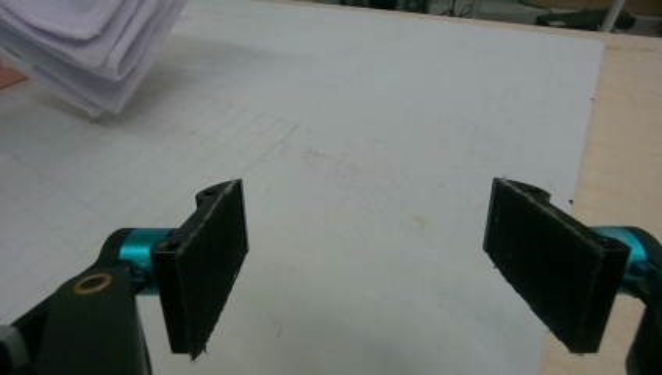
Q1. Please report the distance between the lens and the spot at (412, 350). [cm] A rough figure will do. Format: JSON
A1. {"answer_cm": 15}

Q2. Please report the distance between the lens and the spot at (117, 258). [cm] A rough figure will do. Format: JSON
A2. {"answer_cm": 7}

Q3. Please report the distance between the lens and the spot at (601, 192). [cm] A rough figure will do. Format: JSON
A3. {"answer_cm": 20}

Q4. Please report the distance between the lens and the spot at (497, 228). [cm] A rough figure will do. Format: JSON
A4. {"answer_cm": 10}

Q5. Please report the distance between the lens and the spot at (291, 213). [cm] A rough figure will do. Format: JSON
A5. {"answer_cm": 21}

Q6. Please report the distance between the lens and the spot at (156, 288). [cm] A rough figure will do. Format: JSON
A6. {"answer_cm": 7}

